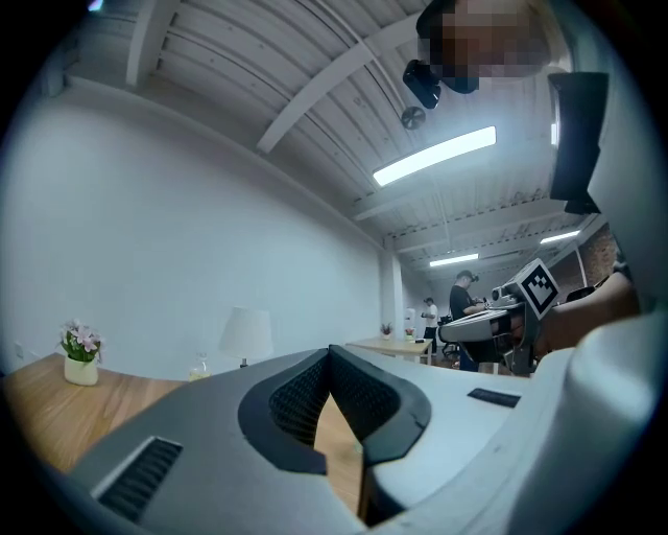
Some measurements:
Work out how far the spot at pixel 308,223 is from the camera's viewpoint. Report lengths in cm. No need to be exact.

174

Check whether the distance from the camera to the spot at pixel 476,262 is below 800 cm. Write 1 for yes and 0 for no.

1

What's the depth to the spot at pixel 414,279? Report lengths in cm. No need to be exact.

433

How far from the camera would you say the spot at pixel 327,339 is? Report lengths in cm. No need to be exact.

164

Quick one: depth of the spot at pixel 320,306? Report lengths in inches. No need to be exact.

65

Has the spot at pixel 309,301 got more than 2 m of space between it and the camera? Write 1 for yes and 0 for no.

0

